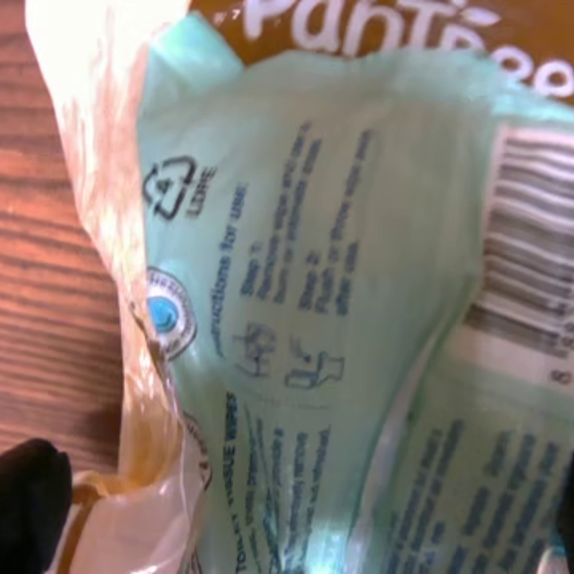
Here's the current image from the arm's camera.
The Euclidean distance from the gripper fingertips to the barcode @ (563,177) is 7 centimetres.
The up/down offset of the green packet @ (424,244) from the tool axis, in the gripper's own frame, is 4 centimetres up.
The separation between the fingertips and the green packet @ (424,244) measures 5 centimetres.
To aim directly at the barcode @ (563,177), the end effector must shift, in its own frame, up.
